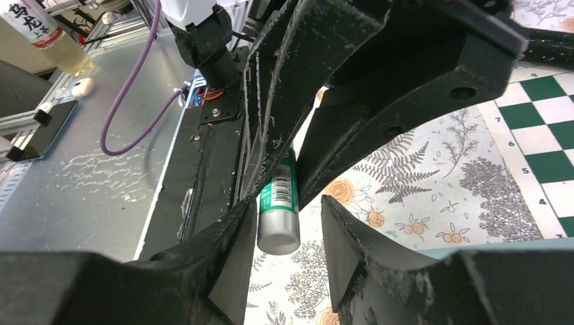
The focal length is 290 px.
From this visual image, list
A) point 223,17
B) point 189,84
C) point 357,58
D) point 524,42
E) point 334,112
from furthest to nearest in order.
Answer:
point 189,84 > point 223,17 > point 334,112 > point 357,58 > point 524,42

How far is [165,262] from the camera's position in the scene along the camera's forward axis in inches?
2.66

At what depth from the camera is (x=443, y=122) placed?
373 millimetres

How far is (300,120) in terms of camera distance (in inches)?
4.64

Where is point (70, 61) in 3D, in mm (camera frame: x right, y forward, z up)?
(-559, 736, 264)

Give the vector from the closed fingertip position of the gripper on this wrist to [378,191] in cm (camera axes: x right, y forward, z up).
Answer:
(10.5, 19.7, -1.3)

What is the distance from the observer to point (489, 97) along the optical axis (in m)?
0.09

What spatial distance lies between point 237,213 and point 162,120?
490 mm

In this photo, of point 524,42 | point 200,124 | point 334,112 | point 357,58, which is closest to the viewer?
point 524,42

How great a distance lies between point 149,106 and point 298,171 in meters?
0.52

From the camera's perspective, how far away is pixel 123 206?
44.7 centimetres

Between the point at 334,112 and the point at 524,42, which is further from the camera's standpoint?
the point at 334,112

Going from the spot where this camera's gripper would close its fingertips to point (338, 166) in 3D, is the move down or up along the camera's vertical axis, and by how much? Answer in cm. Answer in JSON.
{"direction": "up", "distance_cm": 1.8}

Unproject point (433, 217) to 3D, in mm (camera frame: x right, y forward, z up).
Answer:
(154, 312, -55)

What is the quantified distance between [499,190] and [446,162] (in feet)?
0.20

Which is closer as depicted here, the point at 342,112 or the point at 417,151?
the point at 342,112

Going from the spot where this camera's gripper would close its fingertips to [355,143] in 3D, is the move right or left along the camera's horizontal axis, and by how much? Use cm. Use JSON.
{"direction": "right", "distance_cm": 2.9}

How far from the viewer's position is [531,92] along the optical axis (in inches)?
14.22

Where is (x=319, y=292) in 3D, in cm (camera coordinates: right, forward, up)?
(3.1, 30.3, -13.2)

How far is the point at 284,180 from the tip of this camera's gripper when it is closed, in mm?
11

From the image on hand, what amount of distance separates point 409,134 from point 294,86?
0.31 meters

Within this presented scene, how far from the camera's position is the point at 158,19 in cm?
40.2

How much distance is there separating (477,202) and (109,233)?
18.86 inches

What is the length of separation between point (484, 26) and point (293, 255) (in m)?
0.29

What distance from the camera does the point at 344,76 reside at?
0.452 feet

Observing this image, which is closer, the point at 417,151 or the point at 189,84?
the point at 417,151

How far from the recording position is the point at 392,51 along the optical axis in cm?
10.7
